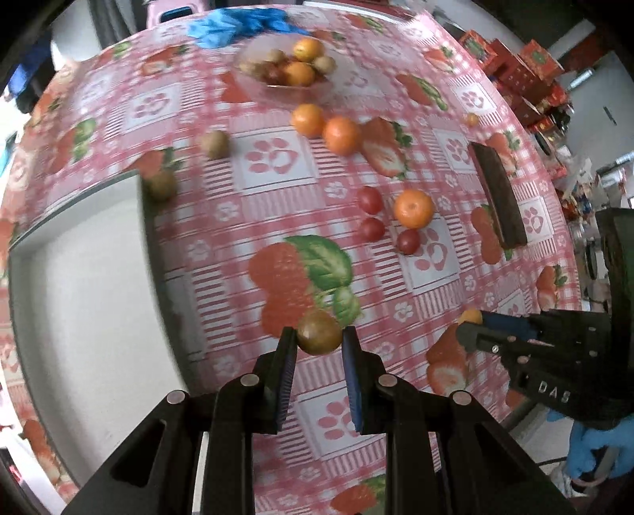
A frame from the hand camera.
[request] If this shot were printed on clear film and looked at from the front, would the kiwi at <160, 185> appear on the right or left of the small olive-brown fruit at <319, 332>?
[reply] left
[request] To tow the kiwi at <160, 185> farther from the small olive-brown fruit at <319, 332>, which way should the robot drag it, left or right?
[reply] left
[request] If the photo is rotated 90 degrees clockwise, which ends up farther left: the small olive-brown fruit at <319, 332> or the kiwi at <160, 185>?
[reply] the small olive-brown fruit
